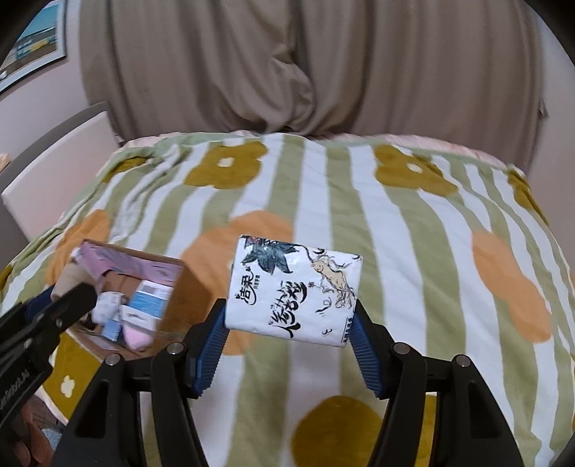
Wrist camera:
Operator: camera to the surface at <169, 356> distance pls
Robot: 6.7 centimeters
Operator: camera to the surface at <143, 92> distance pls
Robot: 70.0 centimeters
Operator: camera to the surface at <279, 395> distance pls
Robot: 23.0 centimeters
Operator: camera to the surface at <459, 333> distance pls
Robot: 23.5 centimeters
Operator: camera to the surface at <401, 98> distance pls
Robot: 67.6 centimeters
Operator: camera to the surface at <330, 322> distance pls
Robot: 9.7 centimeters
